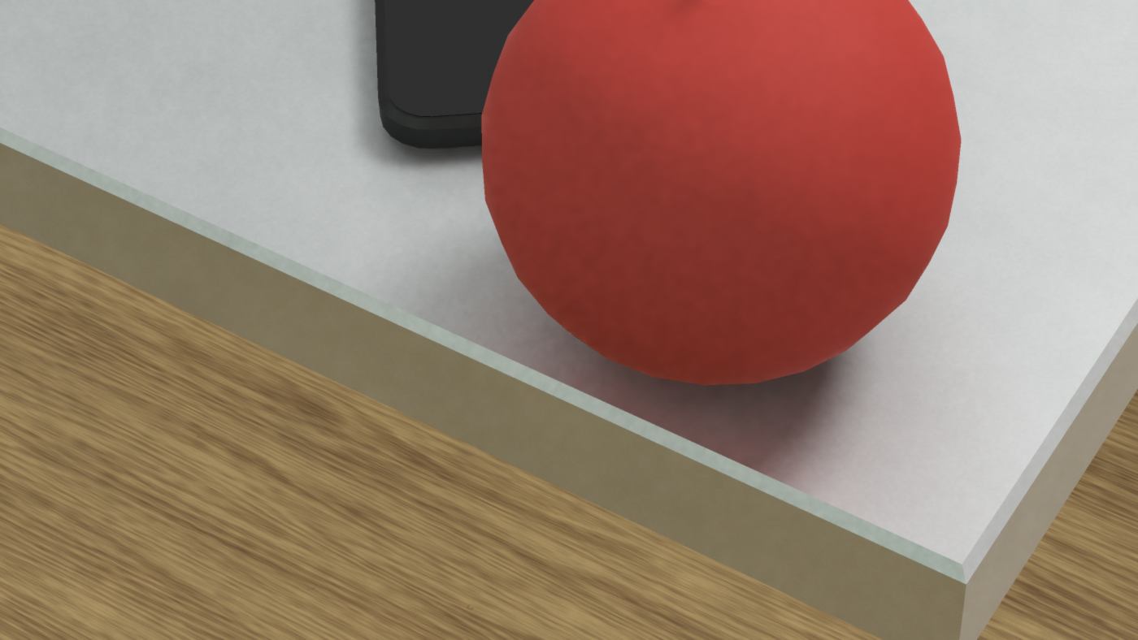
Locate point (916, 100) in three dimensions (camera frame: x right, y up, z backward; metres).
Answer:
(0.057, 0.036, -0.451)

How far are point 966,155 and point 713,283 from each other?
0.10m

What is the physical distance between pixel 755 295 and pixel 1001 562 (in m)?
0.07

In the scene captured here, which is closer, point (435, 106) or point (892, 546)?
point (892, 546)

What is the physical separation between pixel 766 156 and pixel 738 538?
0.09 metres

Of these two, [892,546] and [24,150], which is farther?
[24,150]

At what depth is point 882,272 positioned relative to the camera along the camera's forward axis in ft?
1.49

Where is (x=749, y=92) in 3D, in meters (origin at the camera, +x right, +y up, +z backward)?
(0.029, 0.036, -0.438)

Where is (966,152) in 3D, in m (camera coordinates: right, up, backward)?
(0.077, 0.032, -0.530)

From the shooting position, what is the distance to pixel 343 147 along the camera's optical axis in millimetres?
536

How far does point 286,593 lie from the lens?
1621mm

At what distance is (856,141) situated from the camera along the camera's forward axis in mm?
442

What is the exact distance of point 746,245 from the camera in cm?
44.0

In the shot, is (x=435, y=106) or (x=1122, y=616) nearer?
(x=435, y=106)

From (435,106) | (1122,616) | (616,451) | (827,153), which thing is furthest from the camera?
(1122,616)

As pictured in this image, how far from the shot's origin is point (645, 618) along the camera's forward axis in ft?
5.25

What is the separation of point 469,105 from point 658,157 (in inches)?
3.91

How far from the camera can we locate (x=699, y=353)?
45.7 cm

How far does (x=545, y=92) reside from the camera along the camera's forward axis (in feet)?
1.48

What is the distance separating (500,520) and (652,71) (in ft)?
4.01

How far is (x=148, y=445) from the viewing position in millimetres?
1701

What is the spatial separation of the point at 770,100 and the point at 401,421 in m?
1.28

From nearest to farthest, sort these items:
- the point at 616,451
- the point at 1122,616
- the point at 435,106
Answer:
the point at 616,451 < the point at 435,106 < the point at 1122,616
